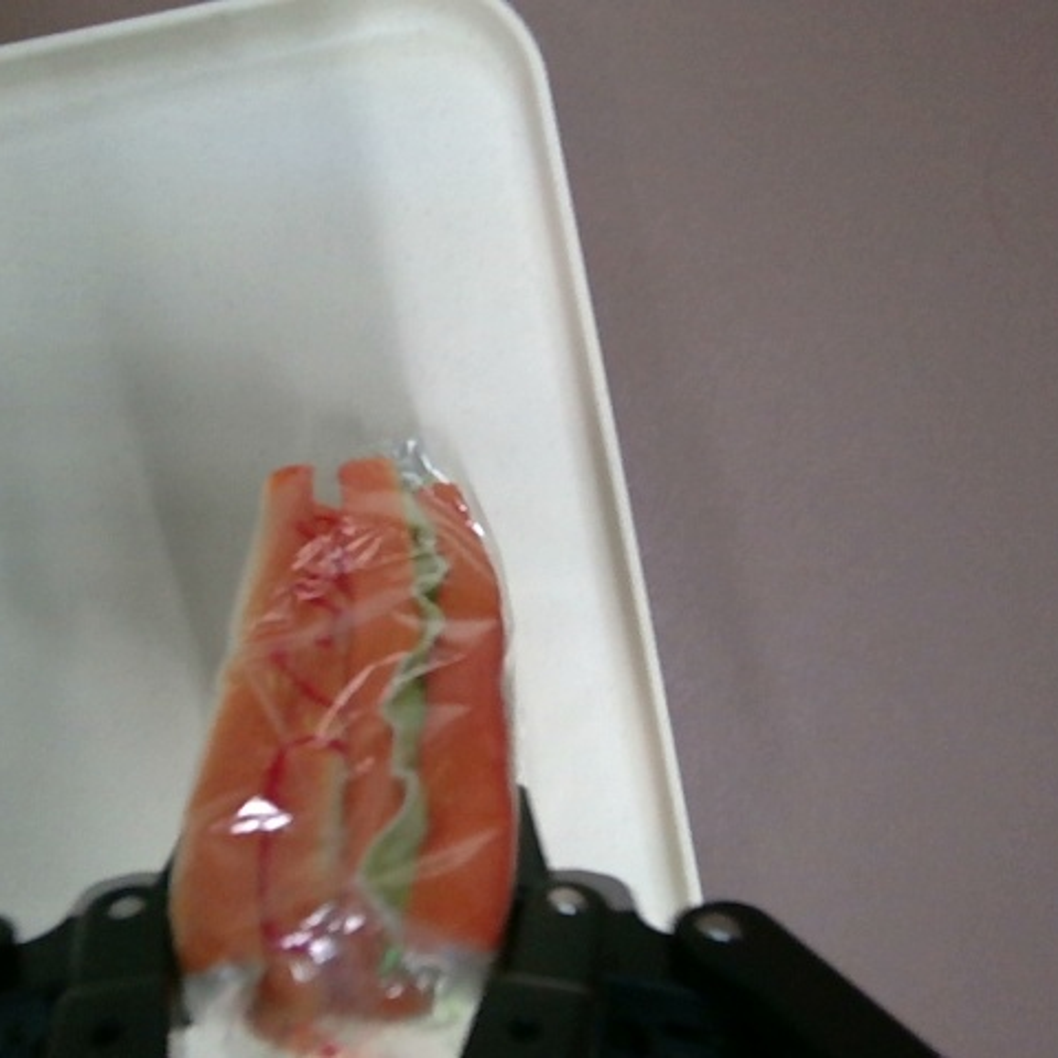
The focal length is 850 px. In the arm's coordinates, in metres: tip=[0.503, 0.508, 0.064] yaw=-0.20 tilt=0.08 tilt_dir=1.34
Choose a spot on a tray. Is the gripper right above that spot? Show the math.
Tray: pixel (49, 287)
Where the gripper would land: (375, 821)
Offset right in the picture ≈ -0.086 m
Offset up in the picture ≈ 0.115 m
Picture right, in the arm's axes = (cos(yaw), sin(yaw)) = (cos(-0.20), sin(-0.20)) = (0.980, -0.199)
Picture up, in the arm's axes = (-sin(yaw), cos(yaw)) = (0.199, 0.980)
Move = offset right · picture right + offset up · picture up = -0.086 · (0.980, -0.199) + 0.115 · (0.199, 0.980) = (-0.061, 0.130) m
New position = tip + move = (0.503, 0.508) + (-0.061, 0.130) = (0.442, 0.638) m
Distance to move = √((-0.061)² + 0.130²) = 0.144 m
Lined up (within 0.02 m)? 0.144 ≥ 0.02, so no
